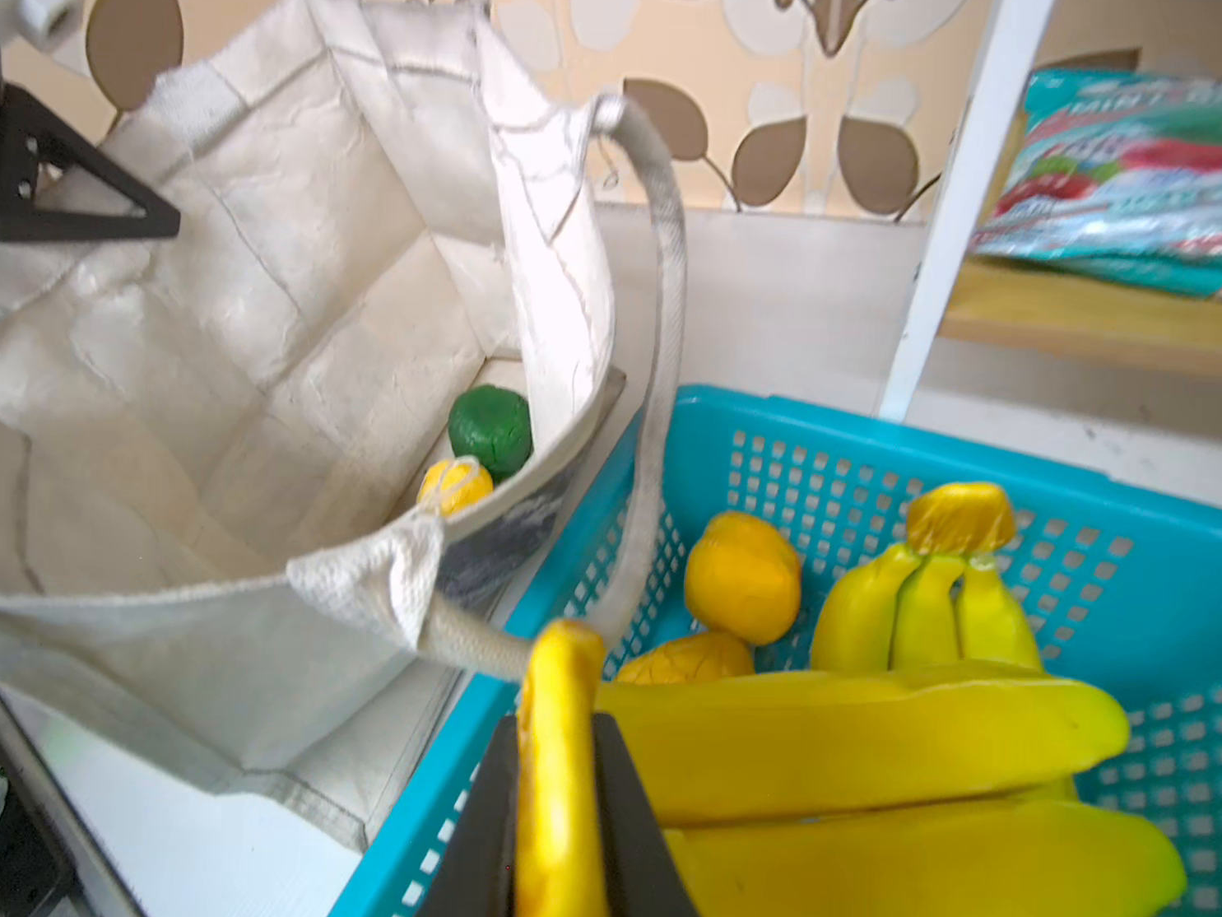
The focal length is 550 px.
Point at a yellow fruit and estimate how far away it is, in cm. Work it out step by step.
Pixel: (743, 569)
Edge pixels: (725, 631), (767, 523)
Size in pixels = √((767 - 725)² + (631 - 523)²) = 116 px
Actual size ≈ 5.8 cm
Distance = focal length × actual size / size in pixels = 550 × 5.8 / 116 = 27.5 cm
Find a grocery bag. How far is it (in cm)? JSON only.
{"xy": [123, 438], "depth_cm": 26.8}
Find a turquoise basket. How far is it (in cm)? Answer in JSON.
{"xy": [1176, 602], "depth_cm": 21.9}
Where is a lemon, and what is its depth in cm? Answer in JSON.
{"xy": [474, 479], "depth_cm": 36.4}
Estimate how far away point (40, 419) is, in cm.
23.4
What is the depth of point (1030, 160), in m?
0.24
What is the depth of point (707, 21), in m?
0.54
